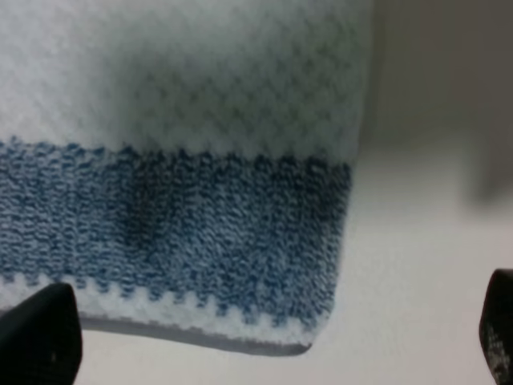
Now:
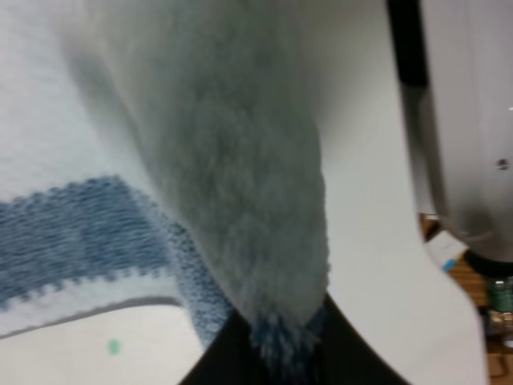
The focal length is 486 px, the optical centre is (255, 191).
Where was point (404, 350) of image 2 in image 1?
out of view
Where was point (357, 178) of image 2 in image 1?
out of view
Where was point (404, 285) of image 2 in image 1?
out of view
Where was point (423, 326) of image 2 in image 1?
out of view
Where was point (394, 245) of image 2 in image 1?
out of view
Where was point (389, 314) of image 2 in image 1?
out of view
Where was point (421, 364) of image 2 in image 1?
out of view
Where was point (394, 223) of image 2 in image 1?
out of view
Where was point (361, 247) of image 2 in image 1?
out of view
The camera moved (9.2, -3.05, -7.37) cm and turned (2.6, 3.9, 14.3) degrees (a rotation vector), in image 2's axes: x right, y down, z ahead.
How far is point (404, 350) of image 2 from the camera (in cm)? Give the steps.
Same point in image 1: out of view, so can't triangulate
Estimated depth ≈ 25.0 cm
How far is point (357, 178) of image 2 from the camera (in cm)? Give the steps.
Same point in image 1: out of view, so can't triangulate
Estimated depth ≈ 22.5 cm
